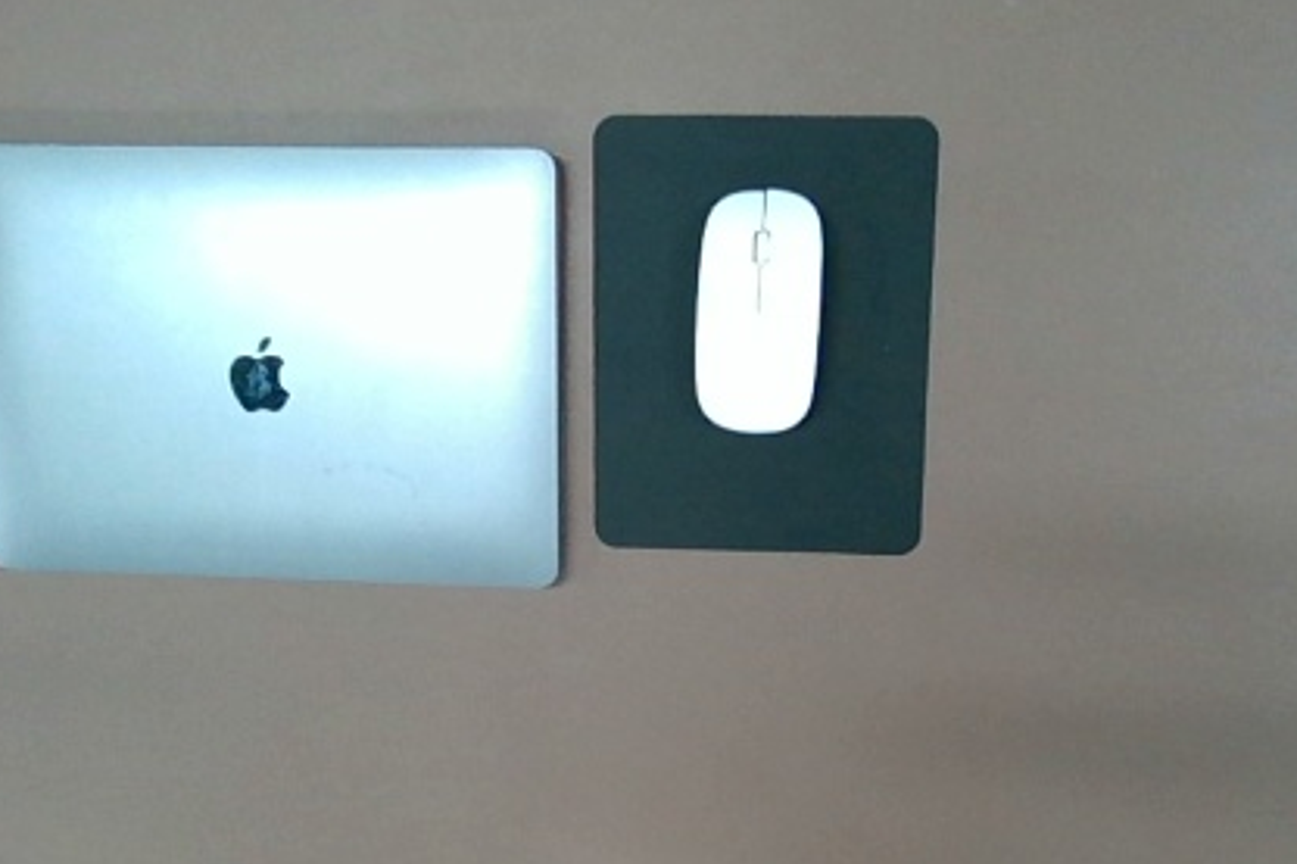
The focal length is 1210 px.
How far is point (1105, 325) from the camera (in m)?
0.582
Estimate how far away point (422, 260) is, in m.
0.584
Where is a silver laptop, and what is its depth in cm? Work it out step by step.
Pixel: (266, 360)
Edges: (253, 576), (257, 149)
Span in the image = √((257 − 253)² + (576 − 149)²) = 427 px
True span ≈ 21.1 cm
Depth = focal length × true span / span in the image = 1210 × 21.1 / 427 = 59.8 cm
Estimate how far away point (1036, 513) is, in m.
0.602
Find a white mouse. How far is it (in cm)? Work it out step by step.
Pixel: (765, 235)
Edges: (759, 191), (759, 432)
Span in the image = 432 − 191 = 241 px
True span ≈ 11.2 cm
Depth = focal length × true span / span in the image = 1210 × 11.2 / 241 = 56.2 cm
